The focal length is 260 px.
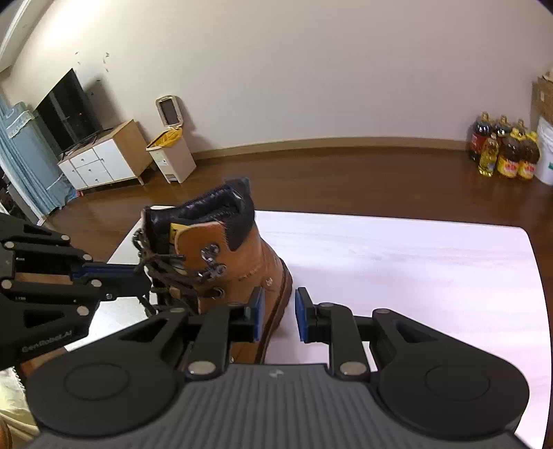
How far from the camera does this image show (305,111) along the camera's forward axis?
1662 mm

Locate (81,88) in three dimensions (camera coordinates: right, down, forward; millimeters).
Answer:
(-1871, -1423, 1602)

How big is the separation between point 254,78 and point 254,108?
0.799ft

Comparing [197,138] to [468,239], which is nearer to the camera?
[468,239]

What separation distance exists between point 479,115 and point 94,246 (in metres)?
3.137

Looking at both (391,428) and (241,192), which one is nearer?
(391,428)

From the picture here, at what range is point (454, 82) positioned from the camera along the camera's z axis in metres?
1.113

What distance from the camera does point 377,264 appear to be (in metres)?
0.315

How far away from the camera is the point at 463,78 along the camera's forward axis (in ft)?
3.490

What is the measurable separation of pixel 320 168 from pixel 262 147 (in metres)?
0.583

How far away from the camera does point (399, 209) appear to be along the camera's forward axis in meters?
1.245

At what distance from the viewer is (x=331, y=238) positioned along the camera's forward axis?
363 millimetres

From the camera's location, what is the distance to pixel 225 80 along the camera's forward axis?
1588 millimetres

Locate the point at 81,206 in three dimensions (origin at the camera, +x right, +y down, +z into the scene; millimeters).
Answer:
(-2436, -381, 2523)

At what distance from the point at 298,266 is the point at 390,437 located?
311 mm

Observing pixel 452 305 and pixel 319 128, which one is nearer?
pixel 452 305

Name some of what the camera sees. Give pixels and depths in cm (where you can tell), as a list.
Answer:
- lace (166, 268)
- TV cabinet (104, 159): 198.3 cm
- bin (171, 155): 184.1 cm

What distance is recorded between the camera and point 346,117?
1.612 meters
